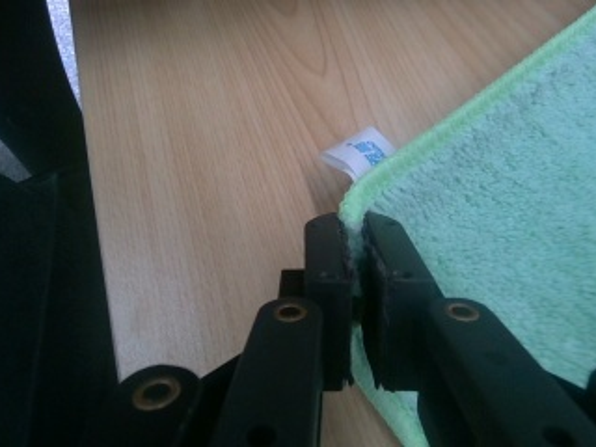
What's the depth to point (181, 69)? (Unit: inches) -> 7.2 in
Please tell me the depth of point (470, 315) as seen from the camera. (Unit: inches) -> 2.7 in
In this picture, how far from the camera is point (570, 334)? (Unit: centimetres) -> 9.8 cm
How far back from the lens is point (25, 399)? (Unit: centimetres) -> 14.0 cm
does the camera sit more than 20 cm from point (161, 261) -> No
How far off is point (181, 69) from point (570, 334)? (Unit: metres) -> 0.176 m
